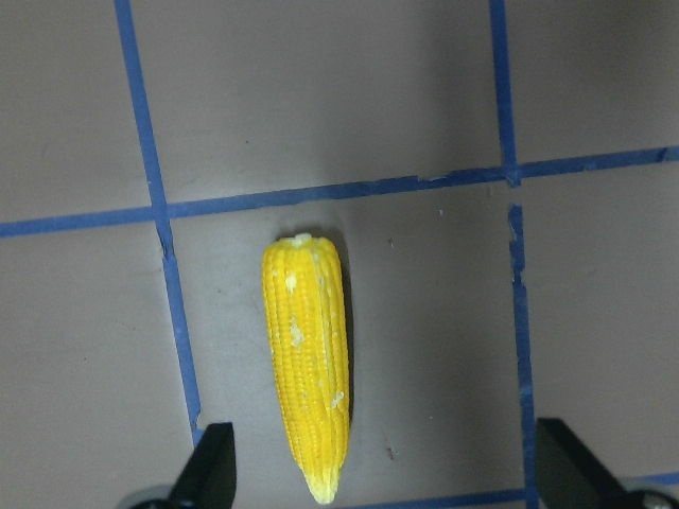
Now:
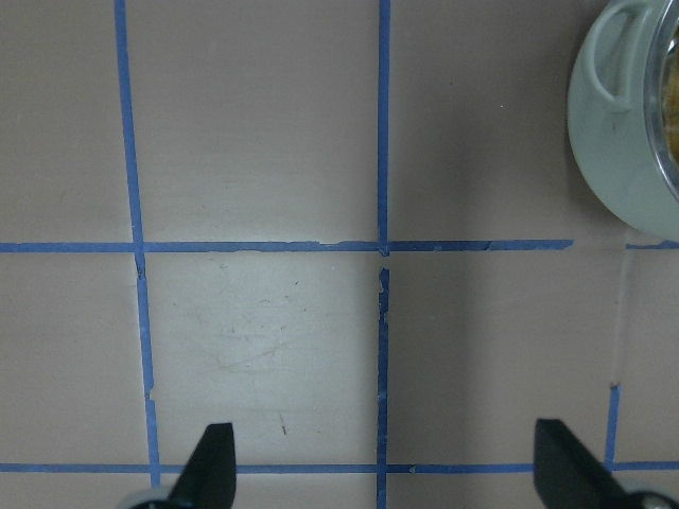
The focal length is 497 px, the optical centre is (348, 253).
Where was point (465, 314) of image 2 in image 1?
[637, 260]
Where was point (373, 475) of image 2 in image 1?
[521, 502]
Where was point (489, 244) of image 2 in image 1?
[664, 152]
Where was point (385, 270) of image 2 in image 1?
[517, 208]
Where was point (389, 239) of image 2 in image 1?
[519, 160]
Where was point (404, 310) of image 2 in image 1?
[549, 263]
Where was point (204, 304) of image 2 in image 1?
[261, 286]
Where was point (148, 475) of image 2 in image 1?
out of view
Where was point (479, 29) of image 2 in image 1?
out of view
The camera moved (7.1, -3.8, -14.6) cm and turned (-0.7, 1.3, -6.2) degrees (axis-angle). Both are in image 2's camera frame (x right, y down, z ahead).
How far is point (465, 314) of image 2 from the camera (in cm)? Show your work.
In image 1: (637, 260)
Lens distortion: small
Without the rotation = (637, 260) rotated by (0.7, -1.3, 6.2) degrees = (620, 284)
Disparity in x = 620 - 465 = 155 px
Pixels from centre = 620 - 348 = 272 px
Depth = (focal length * move right - pixels from centre * move ahead) / disparity = (497 * 7.1 - 272 * (-14.6)) / 155 = (3528.7 - (-3971.2)) / 155 = 7499.9 / 155 = 48.4 cm
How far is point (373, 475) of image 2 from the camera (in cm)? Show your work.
In image 1: (521, 502)
Lens distortion: small
Without the rotation = (521, 502) rotated by (0.7, -1.3, 6.2) degrees = (480, 509)
Disparity in x = 480 - 373 = 107 px
Pixels from centre = 480 - 348 = 132 px
Depth = (focal length * move right - pixels from centre * move ahead) / disparity = (497 * 7.1 - 132 * (-14.6)) / 107 = (3528.7 - (-1927.2)) / 107 = 5455.9 / 107 = 51.0 cm
